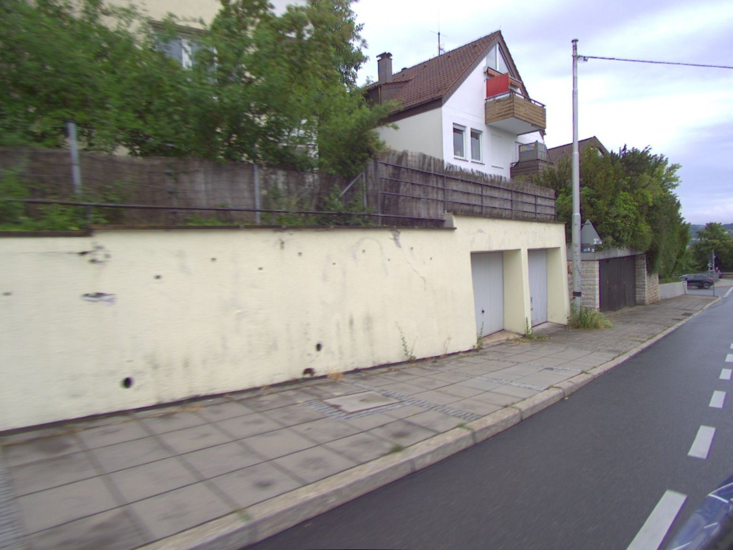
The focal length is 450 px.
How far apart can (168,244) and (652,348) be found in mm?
9727

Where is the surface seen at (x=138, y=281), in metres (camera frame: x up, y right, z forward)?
(-0.06, -2.28, 4.50)

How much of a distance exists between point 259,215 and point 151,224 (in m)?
1.48

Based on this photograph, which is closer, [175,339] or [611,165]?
[175,339]

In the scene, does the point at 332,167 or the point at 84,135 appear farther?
the point at 332,167

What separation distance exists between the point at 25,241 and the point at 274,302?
8.39ft

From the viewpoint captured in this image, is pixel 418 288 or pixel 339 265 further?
pixel 418 288

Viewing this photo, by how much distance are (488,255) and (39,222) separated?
8877mm

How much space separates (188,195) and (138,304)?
4.92ft

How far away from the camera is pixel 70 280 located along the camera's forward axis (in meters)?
4.11

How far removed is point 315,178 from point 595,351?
257 inches

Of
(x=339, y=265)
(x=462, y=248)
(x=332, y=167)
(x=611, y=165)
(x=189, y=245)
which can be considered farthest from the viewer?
(x=611, y=165)

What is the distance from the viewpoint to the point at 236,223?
5.59 metres

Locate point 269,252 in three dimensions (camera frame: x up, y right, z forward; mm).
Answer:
(267, -1197, 5556)

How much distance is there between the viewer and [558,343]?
10257mm

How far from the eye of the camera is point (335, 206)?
6863 mm

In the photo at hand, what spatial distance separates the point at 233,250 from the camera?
17.2ft

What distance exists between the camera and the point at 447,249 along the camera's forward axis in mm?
8562

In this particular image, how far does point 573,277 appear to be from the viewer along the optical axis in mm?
14027

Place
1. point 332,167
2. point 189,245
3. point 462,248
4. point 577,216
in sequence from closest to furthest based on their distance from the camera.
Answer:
point 189,245 < point 332,167 < point 462,248 < point 577,216

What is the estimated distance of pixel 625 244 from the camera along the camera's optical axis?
19.0 metres

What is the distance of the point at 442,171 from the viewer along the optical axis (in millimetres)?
8831

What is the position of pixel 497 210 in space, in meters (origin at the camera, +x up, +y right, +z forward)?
(1.47, 3.07, 10.71)
